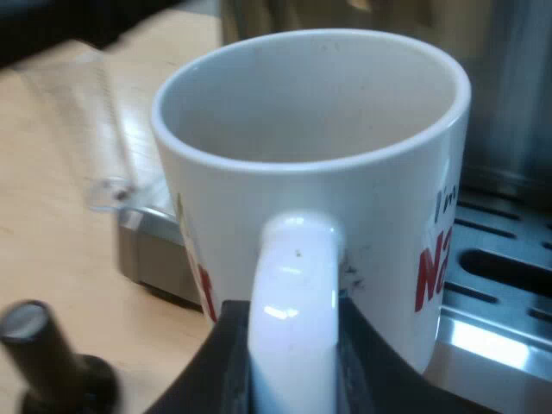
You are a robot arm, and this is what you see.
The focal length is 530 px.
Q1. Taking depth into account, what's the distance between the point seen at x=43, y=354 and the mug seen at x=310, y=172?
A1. It comes to 17.7 cm.

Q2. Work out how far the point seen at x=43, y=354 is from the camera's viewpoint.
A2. Maybe 22.9 cm.

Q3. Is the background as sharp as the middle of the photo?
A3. No, the background is noticeably blurrier.

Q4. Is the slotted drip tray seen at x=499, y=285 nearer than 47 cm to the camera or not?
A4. yep

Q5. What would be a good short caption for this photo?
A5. Gripper holding a white mug by its handle

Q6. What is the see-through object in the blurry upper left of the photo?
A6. It looks like a clear glass or plastic cup.

